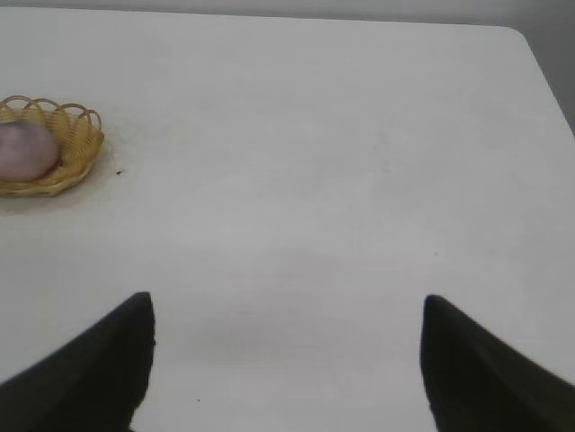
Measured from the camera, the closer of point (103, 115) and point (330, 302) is point (330, 302).
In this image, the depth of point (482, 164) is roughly 18.3in.
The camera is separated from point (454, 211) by 16.7in.
